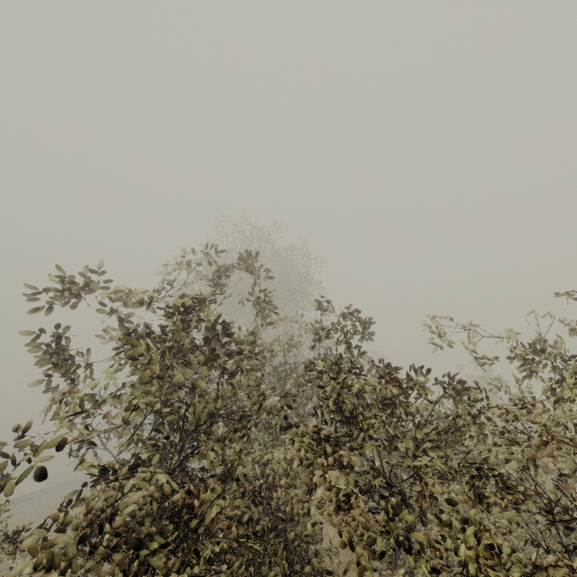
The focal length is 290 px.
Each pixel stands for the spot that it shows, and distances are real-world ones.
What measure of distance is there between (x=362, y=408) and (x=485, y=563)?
5.19 feet

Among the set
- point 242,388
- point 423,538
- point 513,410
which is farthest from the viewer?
point 242,388

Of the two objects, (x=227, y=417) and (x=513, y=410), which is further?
(x=227, y=417)

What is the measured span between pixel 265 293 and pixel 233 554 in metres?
5.23

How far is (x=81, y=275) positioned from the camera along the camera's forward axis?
13.4 ft

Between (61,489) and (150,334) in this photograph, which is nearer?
(150,334)

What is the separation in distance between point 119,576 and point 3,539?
4386 mm

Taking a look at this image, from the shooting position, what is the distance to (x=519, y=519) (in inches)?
108

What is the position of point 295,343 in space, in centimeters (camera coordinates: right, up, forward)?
(19, -158, 820)

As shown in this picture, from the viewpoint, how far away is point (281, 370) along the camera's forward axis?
7410 mm

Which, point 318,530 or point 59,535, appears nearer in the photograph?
point 59,535

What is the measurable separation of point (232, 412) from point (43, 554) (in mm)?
2289

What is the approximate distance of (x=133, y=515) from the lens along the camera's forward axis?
3598mm

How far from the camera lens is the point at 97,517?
3.00 m

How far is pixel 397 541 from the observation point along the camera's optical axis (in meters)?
2.51

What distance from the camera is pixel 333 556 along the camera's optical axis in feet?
20.1

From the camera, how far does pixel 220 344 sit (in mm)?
4195

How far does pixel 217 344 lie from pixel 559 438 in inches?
151

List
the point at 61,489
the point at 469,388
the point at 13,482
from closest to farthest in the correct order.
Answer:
the point at 13,482, the point at 469,388, the point at 61,489

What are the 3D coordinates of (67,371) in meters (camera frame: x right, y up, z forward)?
(-3.19, -1.20, 4.16)

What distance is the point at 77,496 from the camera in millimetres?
4219

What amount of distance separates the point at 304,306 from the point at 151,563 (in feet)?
52.1

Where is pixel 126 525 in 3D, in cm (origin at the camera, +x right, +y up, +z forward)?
(-197, -289, 352)
